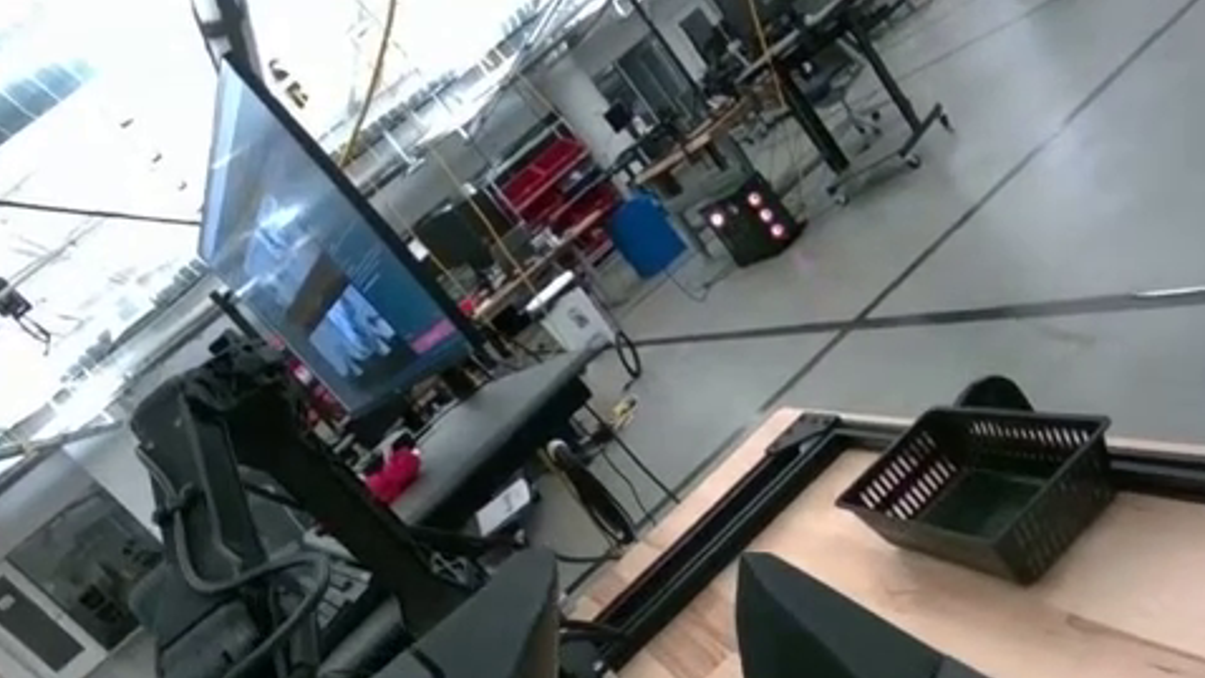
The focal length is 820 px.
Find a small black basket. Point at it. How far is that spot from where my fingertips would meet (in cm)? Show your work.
Where the fingertips would meet: pixel (653, 585), depth ≈ 10.9 cm
Small black basket: pixel (984, 492), depth ≈ 59.0 cm
Ahead = object depth - fingertip depth = 59.0 - 10.9 = 48.1 cm
Right of the fingertips ≈ 28.5 cm
Down from the fingertips ≈ 1.6 cm
Total distance = √(ahead² + right² + down²) = √(48.1² + 28.5² + 1.6²) = 55.9 cm
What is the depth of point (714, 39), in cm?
488.3
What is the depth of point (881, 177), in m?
4.894
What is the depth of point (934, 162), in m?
4.528
